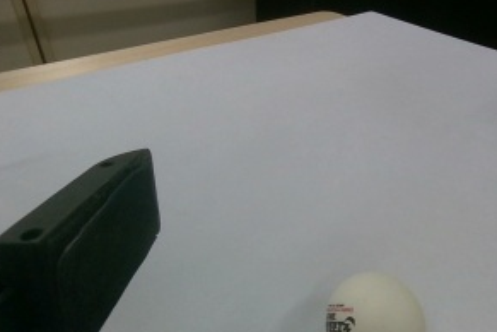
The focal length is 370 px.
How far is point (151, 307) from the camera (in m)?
0.173
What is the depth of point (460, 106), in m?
0.364
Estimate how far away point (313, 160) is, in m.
0.277
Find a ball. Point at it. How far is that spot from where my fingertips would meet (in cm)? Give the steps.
Where the fingertips would meet: at (327, 163), depth: about 11.4 cm
Ball: at (374, 312), depth: about 13.8 cm
Ahead = object depth - fingertip depth = 13.8 - 11.4 = 2.4 cm
Right of the fingertips: about 2.0 cm
Down from the fingertips: about 5.7 cm
Distance = sqrt(ahead^2 + right^2 + down^2) = sqrt(2.4^2 + 2.0^2 + 5.7^2) = 6.5 cm
